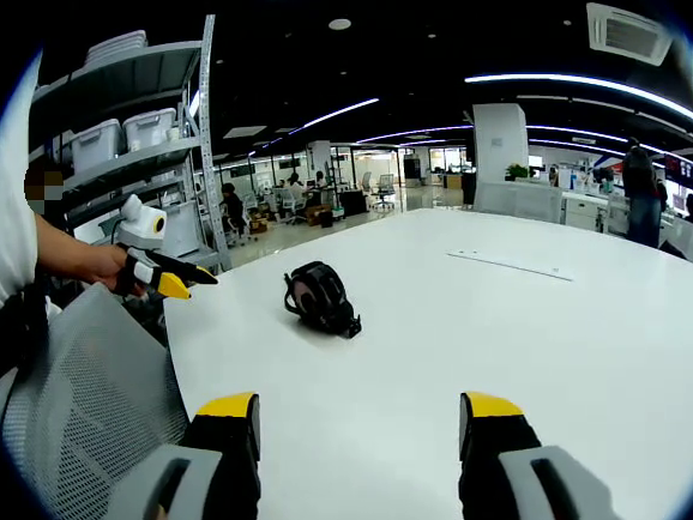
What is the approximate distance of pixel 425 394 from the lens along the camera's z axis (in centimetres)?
20.3

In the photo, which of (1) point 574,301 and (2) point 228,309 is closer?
(1) point 574,301

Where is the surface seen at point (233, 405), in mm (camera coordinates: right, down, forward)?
(-66, 81, 117)

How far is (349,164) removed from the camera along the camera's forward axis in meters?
5.325

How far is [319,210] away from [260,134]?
2.450m

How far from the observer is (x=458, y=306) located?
1.117 feet

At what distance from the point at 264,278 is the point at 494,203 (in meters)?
1.015

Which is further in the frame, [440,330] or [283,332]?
[283,332]

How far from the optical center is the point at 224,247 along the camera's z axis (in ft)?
3.455

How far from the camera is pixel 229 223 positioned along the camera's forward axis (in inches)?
153.65

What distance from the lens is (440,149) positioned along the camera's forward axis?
492.8cm

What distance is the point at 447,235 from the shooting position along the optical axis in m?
0.703

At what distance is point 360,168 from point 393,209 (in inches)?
52.68

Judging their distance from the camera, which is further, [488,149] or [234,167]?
[234,167]

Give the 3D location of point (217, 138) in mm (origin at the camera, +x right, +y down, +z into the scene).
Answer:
(-2836, -2689, 4575)

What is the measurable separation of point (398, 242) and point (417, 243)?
0.053 metres

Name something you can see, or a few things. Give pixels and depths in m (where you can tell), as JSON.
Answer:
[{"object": "tape measure", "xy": [319, 297], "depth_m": 0.309}, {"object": "mesh chair", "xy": [80, 400]}]

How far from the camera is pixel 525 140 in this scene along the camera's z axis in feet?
12.075
